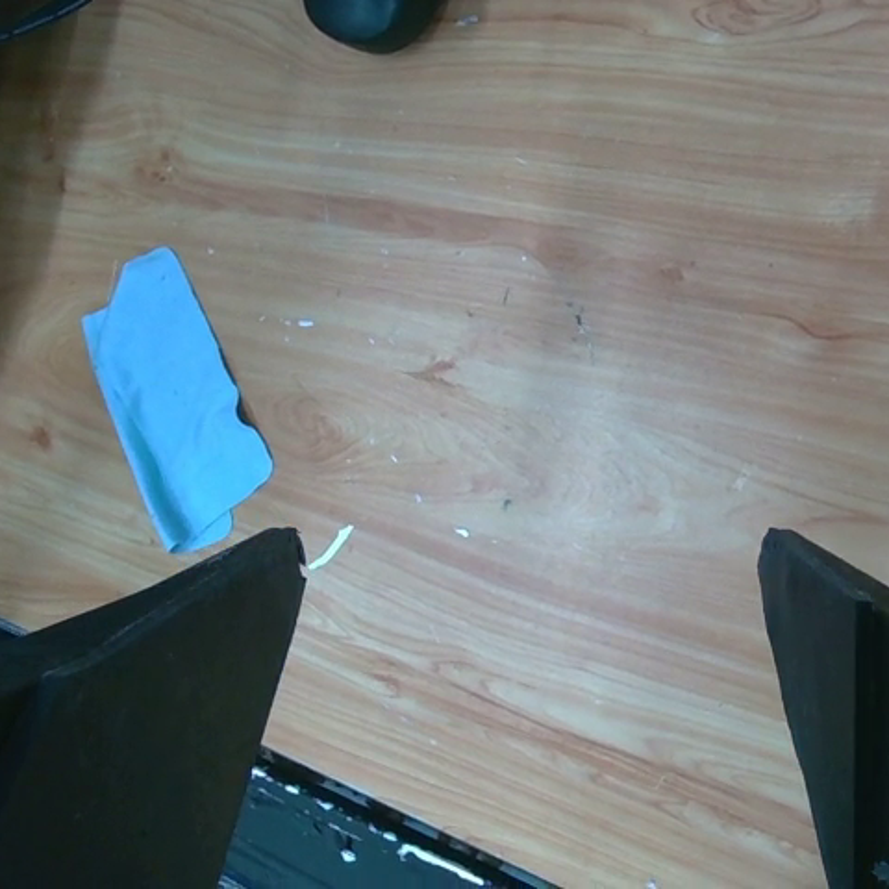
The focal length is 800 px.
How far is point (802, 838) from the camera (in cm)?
29.9
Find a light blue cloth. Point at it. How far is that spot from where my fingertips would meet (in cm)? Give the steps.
Where the fingertips would meet: at (527, 545), depth ~ 14.9 cm
Light blue cloth: at (199, 454), depth ~ 40.4 cm
Ahead = object depth - fingertip depth = 40.4 - 14.9 = 25.5 cm
Right of the fingertips ~ -17.7 cm
Down from the fingertips ~ -1.2 cm
Total distance = sqrt(ahead**2 + right**2 + down**2) = sqrt(25.5**2 + (-17.7)**2 + (-1.2)**2) = 31.1 cm
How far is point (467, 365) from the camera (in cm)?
34.4
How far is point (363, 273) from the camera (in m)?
0.362
